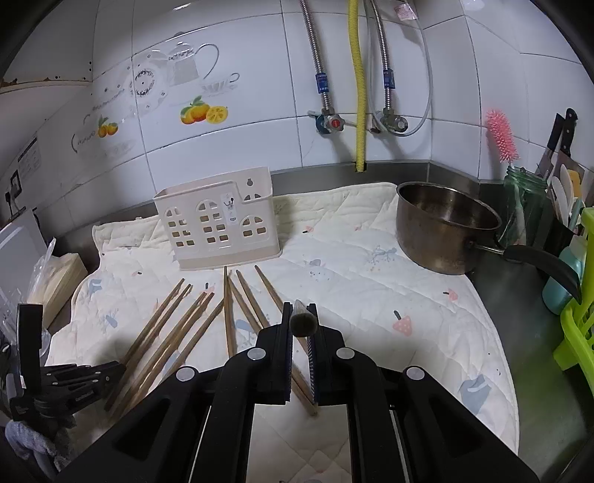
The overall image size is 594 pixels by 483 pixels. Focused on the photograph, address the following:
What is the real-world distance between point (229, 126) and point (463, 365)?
526mm

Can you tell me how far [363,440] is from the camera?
3.8 centimetres

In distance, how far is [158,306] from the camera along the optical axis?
30.5cm

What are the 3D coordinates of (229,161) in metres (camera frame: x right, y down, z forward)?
(-0.136, -0.186, 0.428)

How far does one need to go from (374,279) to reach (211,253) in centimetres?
26.1

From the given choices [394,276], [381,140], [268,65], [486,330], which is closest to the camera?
[486,330]

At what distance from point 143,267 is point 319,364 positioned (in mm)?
469

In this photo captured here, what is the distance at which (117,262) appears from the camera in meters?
0.412

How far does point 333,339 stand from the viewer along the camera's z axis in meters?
0.086

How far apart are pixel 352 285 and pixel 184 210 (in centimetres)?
27.2

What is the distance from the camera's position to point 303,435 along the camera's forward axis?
14.8cm

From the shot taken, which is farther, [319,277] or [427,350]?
[319,277]

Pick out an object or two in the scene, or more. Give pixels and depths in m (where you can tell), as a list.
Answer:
- pink brush (501,135)
- utensil holder (217,223): 0.336 m
- glass jar (520,208)
- steel pot (446,226): 0.246 m
- single chopstick (303,322)

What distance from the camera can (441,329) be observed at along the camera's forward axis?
21.4 centimetres

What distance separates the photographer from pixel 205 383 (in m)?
0.063

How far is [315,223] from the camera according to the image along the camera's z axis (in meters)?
0.455

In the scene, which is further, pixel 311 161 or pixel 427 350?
pixel 311 161

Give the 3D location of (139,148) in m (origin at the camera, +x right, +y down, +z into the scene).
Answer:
(-0.340, -0.227, 0.372)
